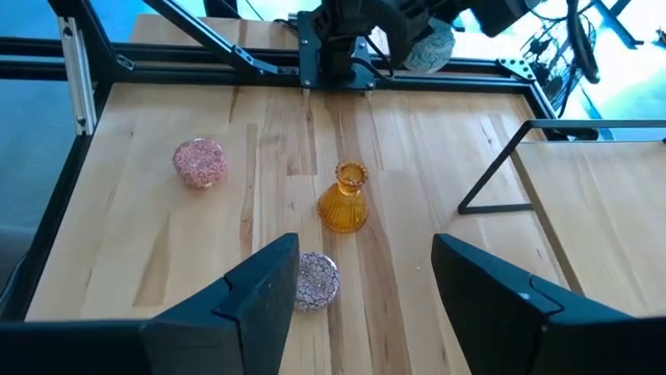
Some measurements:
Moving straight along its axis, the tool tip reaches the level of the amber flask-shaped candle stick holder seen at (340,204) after 11.6 inches.
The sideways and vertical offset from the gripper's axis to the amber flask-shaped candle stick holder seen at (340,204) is 0.4 inches to the left and 4.5 inches down.
